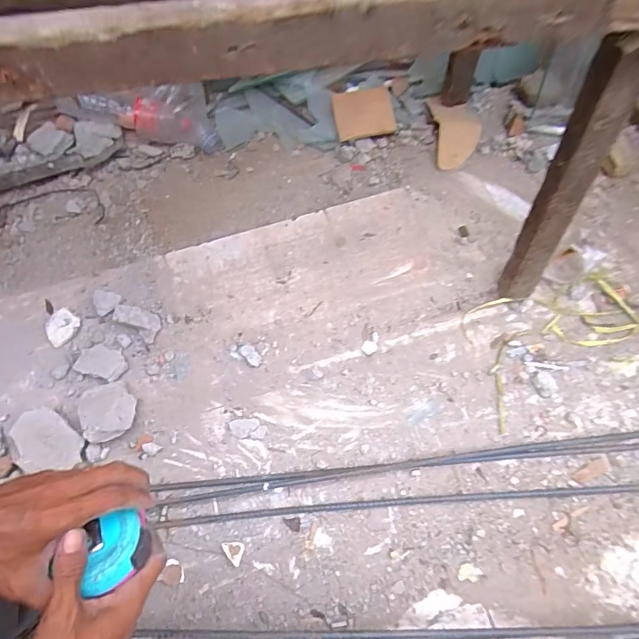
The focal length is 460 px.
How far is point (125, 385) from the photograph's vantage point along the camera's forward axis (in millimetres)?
964

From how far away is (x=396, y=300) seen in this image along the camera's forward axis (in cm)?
103.3

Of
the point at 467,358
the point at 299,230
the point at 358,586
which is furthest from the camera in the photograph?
the point at 299,230

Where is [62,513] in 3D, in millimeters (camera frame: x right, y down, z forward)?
(-195, 147, 350)

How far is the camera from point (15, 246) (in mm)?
1153

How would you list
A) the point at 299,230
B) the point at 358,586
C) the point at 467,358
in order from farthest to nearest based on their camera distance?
1. the point at 299,230
2. the point at 467,358
3. the point at 358,586

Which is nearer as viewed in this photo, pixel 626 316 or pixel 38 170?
pixel 626 316

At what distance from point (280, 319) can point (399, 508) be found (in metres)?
0.455

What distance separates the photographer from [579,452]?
0.892 m

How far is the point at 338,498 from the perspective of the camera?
0.865m

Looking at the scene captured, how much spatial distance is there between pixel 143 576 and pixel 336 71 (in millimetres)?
1217

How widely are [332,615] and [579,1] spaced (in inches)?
35.83

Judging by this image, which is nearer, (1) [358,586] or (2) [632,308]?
(1) [358,586]

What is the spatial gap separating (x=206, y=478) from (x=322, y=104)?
3.213ft

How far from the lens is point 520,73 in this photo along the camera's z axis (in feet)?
4.280

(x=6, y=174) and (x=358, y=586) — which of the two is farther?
(x=6, y=174)

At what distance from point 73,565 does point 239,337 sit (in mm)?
670

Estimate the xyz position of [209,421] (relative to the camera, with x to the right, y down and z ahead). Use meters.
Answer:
(-0.222, 0.208, 0.935)

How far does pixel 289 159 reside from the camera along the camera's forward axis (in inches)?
47.96

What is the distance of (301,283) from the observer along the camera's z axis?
3.469 ft

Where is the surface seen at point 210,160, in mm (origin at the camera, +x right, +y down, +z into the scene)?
(-290, -423, 1229)

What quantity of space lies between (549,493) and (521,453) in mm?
84

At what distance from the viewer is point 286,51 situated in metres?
0.429
